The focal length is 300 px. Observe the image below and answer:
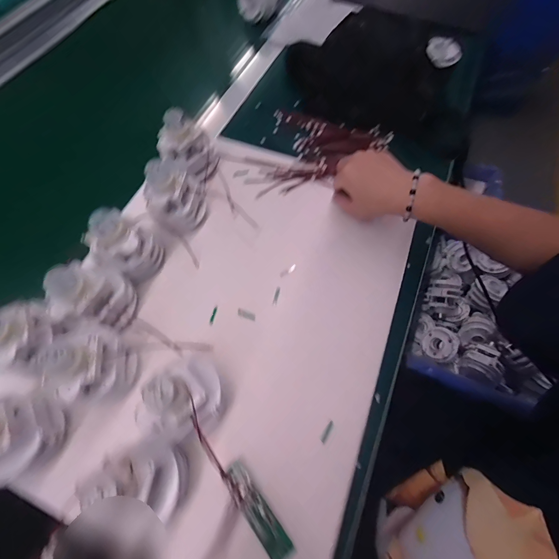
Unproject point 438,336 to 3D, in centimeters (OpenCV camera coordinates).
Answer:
(33.4, 11.9, 61.9)

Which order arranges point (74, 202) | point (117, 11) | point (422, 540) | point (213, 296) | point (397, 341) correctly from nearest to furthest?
point (422, 540) → point (397, 341) → point (213, 296) → point (117, 11) → point (74, 202)

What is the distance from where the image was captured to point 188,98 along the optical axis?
94.5cm

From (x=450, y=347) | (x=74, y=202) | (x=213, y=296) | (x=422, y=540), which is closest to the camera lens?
(x=422, y=540)

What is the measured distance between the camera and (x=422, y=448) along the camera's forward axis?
18.27 inches

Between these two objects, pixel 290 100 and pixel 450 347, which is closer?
pixel 290 100

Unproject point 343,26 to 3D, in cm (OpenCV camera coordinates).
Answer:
(9.7, -38.4, 44.9)

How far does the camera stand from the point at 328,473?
0.308 metres

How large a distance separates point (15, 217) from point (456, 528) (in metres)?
1.178

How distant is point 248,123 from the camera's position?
48.0 centimetres

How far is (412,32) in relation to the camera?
15.78 inches

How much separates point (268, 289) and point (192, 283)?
0.095 metres

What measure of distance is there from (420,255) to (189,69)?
960mm

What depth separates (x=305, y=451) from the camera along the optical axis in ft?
1.047

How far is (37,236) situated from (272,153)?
0.872 metres

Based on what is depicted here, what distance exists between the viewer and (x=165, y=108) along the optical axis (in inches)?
36.64

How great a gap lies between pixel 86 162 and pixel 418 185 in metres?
1.046

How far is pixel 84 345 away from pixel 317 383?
248mm

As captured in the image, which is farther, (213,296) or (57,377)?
(213,296)

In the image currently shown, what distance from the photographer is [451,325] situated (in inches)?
26.55

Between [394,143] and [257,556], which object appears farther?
[394,143]

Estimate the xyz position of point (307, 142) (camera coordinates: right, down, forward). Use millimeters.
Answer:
(42, -206, 446)

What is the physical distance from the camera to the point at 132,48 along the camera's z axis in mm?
845
